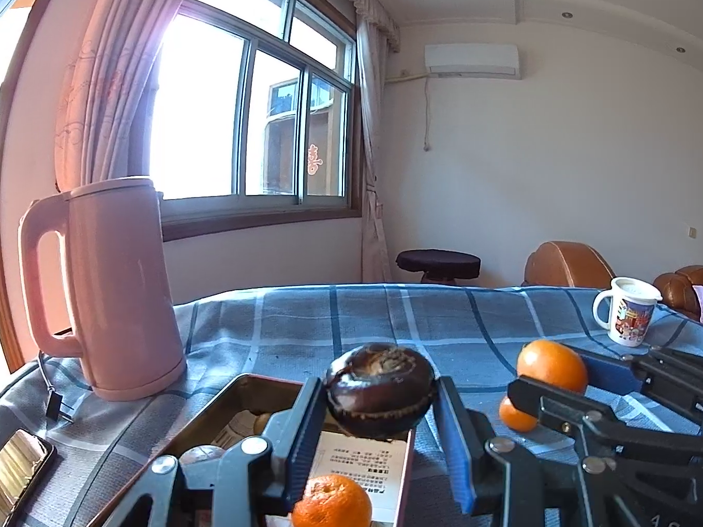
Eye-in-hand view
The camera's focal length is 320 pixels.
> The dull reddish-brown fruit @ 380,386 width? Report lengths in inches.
1.5 in
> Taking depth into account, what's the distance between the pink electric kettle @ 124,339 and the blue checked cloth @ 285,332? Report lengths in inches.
7.9 in
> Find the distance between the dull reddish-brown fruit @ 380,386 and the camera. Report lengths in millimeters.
104 mm
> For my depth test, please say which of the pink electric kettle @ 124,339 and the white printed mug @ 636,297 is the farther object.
the white printed mug
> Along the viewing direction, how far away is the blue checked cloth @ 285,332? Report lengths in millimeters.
387 mm
